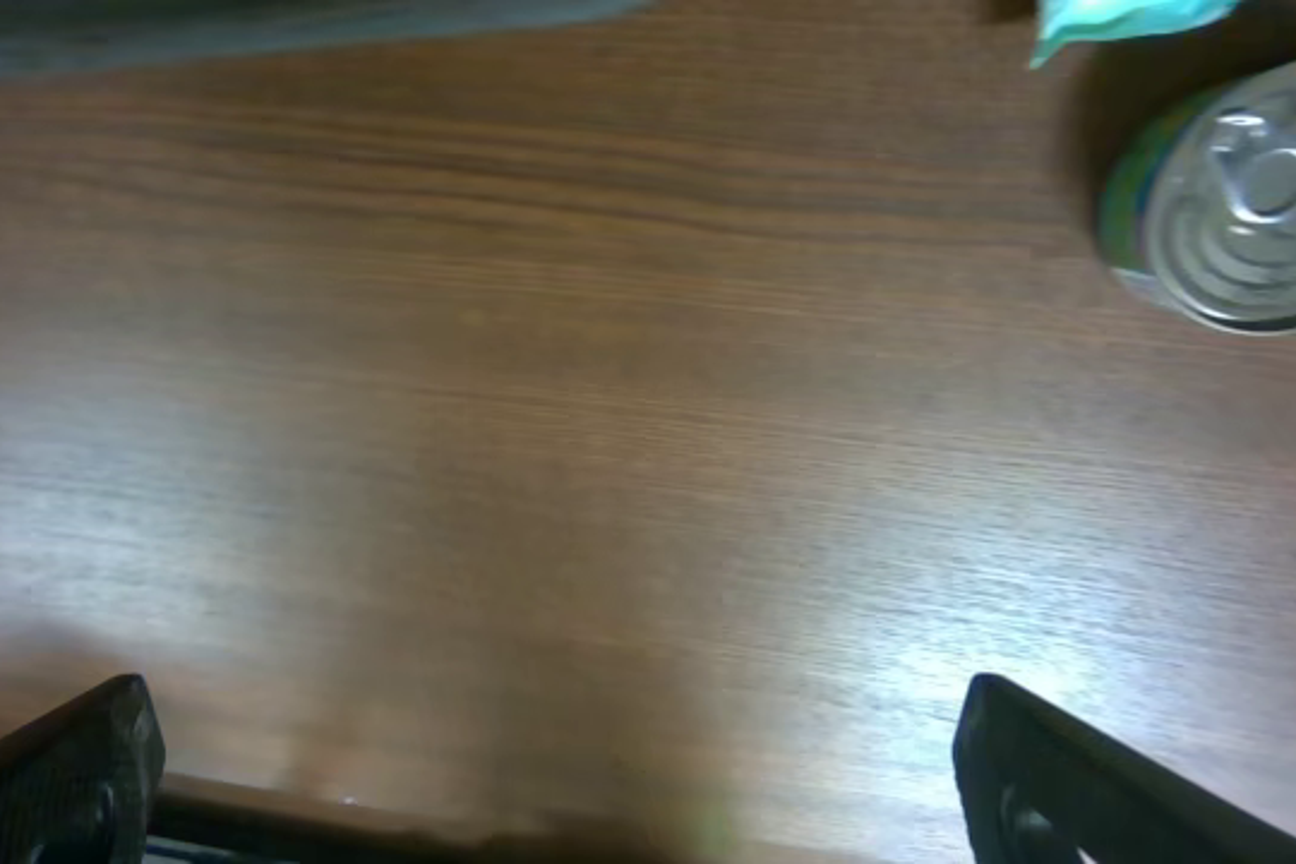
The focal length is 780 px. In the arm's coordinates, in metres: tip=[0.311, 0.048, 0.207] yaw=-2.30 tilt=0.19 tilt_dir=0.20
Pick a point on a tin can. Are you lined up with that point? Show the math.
Tin can: pixel (1218, 231)
Where the gripper would land: (653, 349)
Offset right in the picture ≈ 0.166 m
Offset up in the picture ≈ 0.049 m
Picture right, in the arm's axes = (cos(yaw), sin(yaw)) = (cos(-2.30), sin(-2.30)) = (-0.666, -0.746)
Picture up, in the arm's axes = (-sin(yaw), cos(yaw)) = (0.746, -0.666)
Move = offset right × picture right + offset up × picture up = 0.166 × (-0.666, -0.746) + 0.049 × (0.746, -0.666) = (-0.074, -0.156) m
New position = tip + move = (0.311, 0.048) + (-0.074, -0.156) = (0.237, -0.108) m
Distance to move = √((-0.074)² + (-0.156)²) = 0.173 m
Lined up (within 0.02 m)? 0.173 ≥ 0.02, so no
